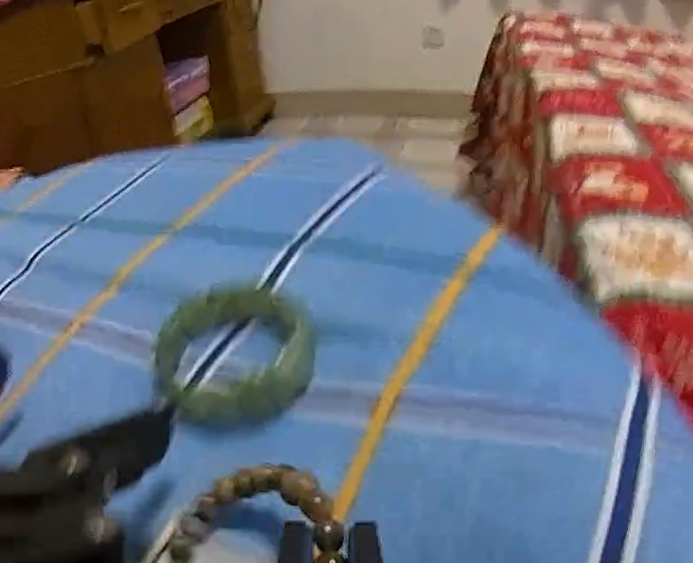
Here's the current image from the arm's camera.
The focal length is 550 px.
The point at (x=180, y=84) has a depth from the camera of 146.5 cm.
The camera sees the point at (x=574, y=531) at a depth of 11.3 cm.
In this image, the depth of the point at (x=138, y=121) is roughly 122.7 cm.
The point at (x=166, y=36) sits 164.7 cm from the camera.
The camera is separated from the point at (x=65, y=3) by 91.0 cm.
Measured in 3D, the distance from the point at (x=138, y=121) to the point at (x=375, y=379) is 124.2 cm.
